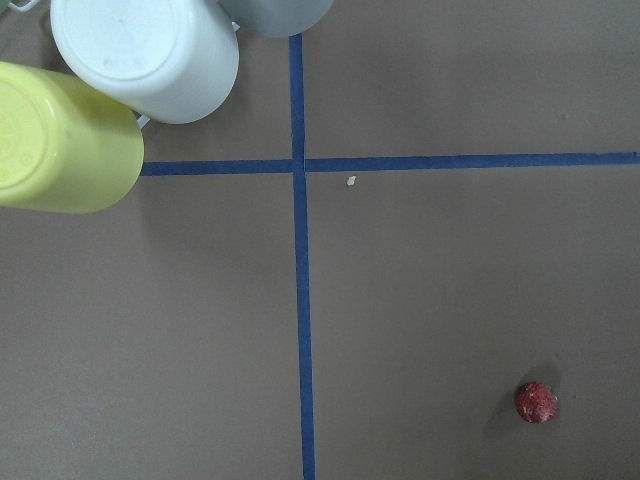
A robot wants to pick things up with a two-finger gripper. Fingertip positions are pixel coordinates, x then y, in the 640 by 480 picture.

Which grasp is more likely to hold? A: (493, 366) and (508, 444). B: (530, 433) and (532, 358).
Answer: B

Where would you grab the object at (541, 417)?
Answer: [[516, 357], [539, 433]]

